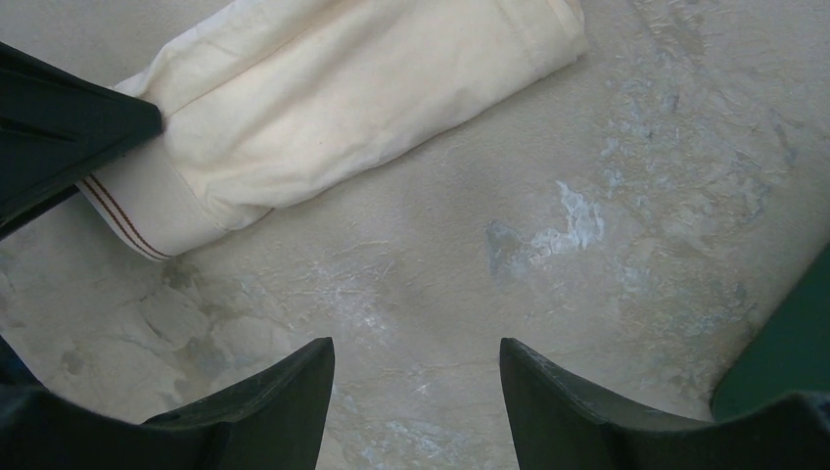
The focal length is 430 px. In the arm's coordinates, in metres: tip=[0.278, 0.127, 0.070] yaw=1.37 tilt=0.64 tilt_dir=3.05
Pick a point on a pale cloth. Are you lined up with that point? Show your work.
Pale cloth: at (300, 88)
Spot straight below the gripper: (426, 300)
Gap right in the picture ≈ -0.055 m
Gap up in the picture ≈ 0.098 m
Picture right, in the arm's axes = (cos(yaw), sin(yaw)) = (cos(1.37), sin(1.37)) = (0.199, 0.980)
Picture up, in the arm's axes = (-sin(yaw), cos(yaw)) = (-0.980, 0.199)
Move = gap right * picture right + gap up * picture up = -0.055 * (0.199, 0.980) + 0.098 * (-0.980, 0.199) = (-0.107, -0.034) m
New position = tip + move = (0.278, 0.127) + (-0.107, -0.034) = (0.171, 0.093) m
Distance to move = sqrt((-0.107)^2 + (-0.034)^2) = 0.112 m
Lined up (within 0.02 m)? 0.112 >= 0.02, so no
